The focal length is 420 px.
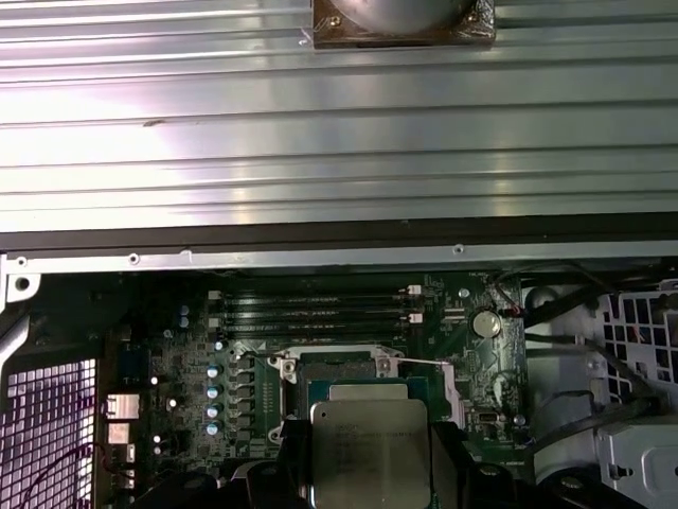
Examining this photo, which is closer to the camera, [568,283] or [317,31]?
[568,283]

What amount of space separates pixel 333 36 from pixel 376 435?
338 millimetres

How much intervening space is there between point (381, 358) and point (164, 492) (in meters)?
0.225

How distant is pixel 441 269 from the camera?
319 millimetres

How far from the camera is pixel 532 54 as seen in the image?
0.366 m

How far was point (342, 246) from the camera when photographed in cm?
17.7

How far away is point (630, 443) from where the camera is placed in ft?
0.741

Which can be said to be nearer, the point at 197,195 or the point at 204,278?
the point at 204,278

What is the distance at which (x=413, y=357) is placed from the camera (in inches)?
12.41

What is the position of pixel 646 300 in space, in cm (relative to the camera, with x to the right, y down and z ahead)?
(20.2, 2.6, 27.1)

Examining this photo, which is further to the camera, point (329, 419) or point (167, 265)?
point (167, 265)

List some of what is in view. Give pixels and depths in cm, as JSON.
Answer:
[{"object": "cpu", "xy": [371, 451], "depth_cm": 14.9}]

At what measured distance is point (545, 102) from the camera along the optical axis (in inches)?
14.26

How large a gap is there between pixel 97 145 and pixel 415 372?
0.335 m

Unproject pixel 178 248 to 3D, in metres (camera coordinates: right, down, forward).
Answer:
(-0.067, -0.005, 0.178)

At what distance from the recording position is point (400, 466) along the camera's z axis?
0.487ft

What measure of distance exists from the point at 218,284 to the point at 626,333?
29.9 cm

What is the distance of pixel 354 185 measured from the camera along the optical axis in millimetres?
362
